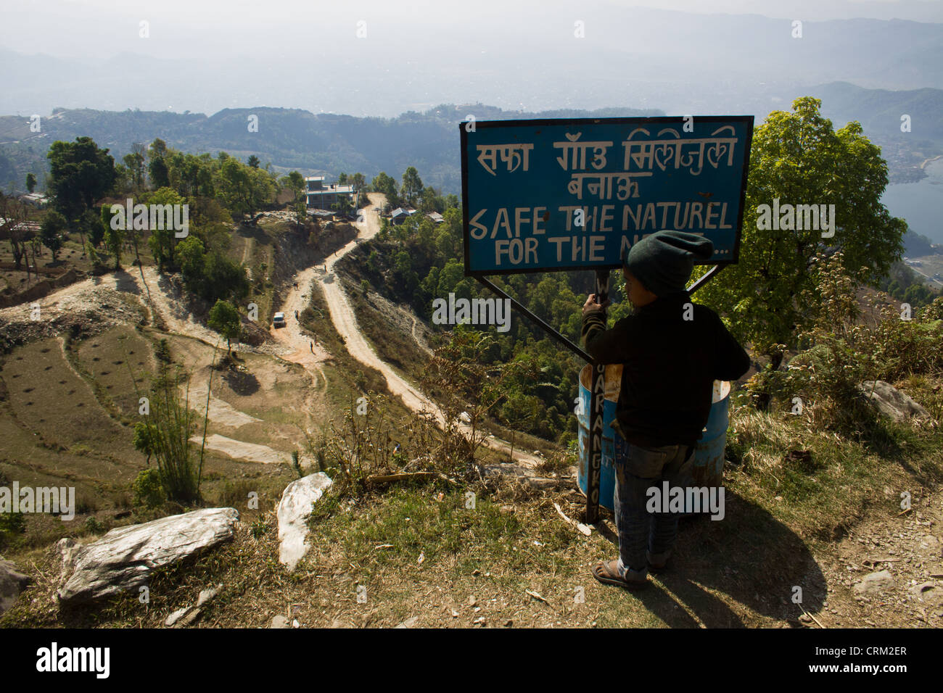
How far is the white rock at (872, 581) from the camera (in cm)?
368.2
